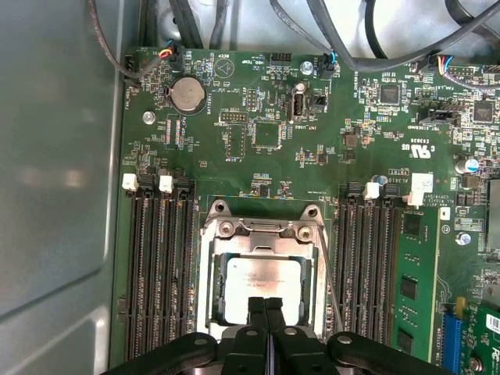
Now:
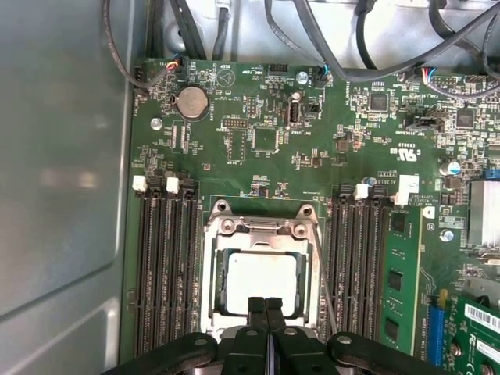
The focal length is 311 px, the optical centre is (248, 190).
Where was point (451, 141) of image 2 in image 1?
[468, 137]
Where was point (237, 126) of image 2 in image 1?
[237, 121]
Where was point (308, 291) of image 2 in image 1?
[313, 298]
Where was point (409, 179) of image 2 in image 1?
[423, 177]
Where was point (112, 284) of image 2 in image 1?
[101, 291]
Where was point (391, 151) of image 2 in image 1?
[403, 147]
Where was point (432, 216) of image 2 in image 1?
[447, 218]
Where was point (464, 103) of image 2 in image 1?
[482, 95]
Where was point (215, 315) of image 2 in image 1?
[212, 325]
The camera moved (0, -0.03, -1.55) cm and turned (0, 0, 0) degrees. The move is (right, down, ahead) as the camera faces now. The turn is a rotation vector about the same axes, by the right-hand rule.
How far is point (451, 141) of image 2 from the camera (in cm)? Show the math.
In image 1: (468, 137)
Lens distortion: small
With the camera's turn undone = (468, 137) rotated by (0, 0, 0) degrees = (468, 137)
Parallax in x = 468 − 451 = 17 px
Pixels from centre = 468 − 248 = 220 px
Depth = (focal length × move right − pixels from centre × move ahead) ÷ parallax = (311 × 0 − 220 × (-1.55)) ÷ 17 = (0 − (-341)) ÷ 17 = 341 ÷ 17 = 20.1 cm
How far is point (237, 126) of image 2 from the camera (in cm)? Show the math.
In image 1: (237, 121)
Lens distortion: small
With the camera's turn undone = (237, 121) rotated by (0, 0, 0) degrees = (237, 121)
Parallax in y = 121 − 126 = -5 px, too small to triangulate
Depth by eye ≈ 20.4 cm
